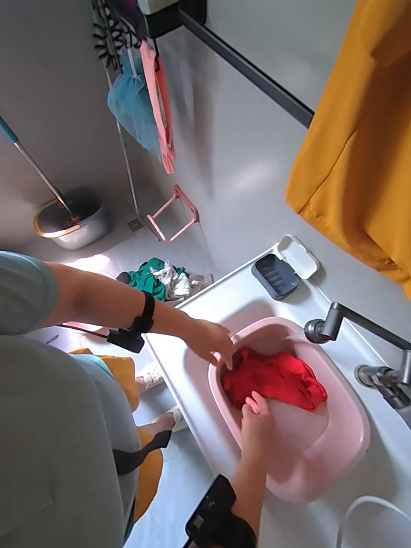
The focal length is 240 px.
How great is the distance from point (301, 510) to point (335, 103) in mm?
858

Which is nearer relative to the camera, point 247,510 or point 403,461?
point 247,510

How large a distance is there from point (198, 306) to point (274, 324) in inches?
8.18

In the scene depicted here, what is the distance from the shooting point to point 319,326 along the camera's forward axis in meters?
0.467

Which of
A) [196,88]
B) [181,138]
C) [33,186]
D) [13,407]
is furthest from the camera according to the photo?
[33,186]

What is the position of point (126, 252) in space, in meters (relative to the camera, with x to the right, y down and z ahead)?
(-0.537, -0.145, 1.620)

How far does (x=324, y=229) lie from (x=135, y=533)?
4.590 ft

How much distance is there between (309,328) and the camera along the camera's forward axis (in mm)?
483

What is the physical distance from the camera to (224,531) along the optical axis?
0.302 metres

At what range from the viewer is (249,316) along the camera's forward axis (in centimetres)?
66.8

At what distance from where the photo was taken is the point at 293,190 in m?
0.365

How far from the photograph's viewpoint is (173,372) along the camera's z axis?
1.972 feet

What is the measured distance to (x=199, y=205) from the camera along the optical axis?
4.404ft

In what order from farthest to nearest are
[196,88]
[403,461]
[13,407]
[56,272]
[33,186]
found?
[33,186], [196,88], [403,461], [56,272], [13,407]

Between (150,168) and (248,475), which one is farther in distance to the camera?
(150,168)

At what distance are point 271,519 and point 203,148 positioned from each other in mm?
1259

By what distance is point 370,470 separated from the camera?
58.1cm

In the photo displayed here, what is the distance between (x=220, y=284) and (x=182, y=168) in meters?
0.751

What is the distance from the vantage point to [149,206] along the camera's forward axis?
5.199ft

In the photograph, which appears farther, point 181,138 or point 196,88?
point 181,138

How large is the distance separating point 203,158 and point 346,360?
0.960 metres

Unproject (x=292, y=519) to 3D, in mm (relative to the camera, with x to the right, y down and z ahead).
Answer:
(216, 614, 596)

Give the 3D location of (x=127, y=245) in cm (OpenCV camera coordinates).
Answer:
(-53.5, -19.7, 162.9)
